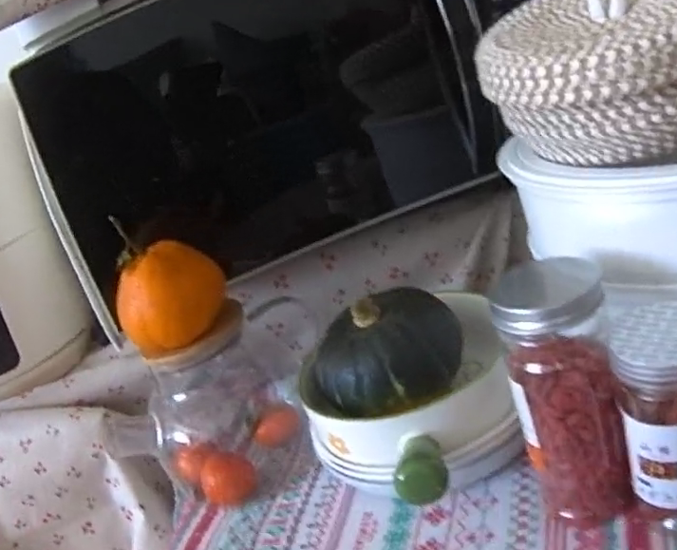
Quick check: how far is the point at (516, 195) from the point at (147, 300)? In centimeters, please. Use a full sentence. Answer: In the real scene, the point at (516, 195) and the point at (147, 300) are separated by 37 centimeters, point to point.
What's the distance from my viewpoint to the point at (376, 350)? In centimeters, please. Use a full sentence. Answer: The point at (376, 350) appears at a camera distance of 44 centimeters.
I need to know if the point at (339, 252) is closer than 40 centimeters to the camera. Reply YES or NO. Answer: NO
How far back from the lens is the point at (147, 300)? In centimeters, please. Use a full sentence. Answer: The point at (147, 300) lies at roughly 46 centimeters from the camera.
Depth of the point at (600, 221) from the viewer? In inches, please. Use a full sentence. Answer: The camera is separated from the point at (600, 221) by 14 inches.
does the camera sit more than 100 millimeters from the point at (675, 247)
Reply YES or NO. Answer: YES
